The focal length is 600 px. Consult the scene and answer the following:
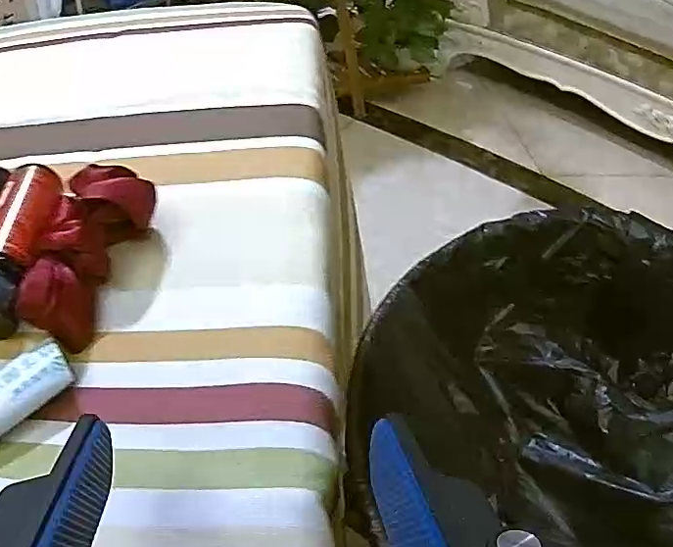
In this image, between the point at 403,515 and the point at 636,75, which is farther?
the point at 636,75

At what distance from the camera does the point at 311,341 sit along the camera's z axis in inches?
6.91

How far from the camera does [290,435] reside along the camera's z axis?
0.15m

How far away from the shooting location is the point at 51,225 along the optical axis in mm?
177

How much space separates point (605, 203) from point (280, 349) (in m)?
1.30

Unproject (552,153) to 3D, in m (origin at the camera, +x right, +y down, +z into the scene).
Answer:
(0.541, -0.293, 1.415)

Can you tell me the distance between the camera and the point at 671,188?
4.368 ft

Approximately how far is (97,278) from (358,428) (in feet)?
0.39

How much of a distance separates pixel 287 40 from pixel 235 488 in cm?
28.2

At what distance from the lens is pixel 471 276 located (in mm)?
331

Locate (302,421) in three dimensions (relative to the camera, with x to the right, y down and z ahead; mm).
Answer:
(-8, 38, 155)

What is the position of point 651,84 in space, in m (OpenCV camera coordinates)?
(0.798, -0.459, 1.305)

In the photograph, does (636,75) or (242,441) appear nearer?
(242,441)

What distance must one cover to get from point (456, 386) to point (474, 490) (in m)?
0.22

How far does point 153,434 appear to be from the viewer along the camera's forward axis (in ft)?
0.49

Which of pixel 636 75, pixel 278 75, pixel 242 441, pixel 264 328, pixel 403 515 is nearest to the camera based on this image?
pixel 403 515

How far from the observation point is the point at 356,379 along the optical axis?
0.838 feet

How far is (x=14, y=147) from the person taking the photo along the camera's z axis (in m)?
0.26

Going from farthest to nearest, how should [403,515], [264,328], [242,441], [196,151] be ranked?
1. [196,151]
2. [264,328]
3. [242,441]
4. [403,515]

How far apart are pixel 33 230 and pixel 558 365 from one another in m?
0.27

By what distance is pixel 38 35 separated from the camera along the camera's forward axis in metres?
0.37

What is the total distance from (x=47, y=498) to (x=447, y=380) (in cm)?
24.3

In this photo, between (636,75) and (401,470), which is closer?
(401,470)
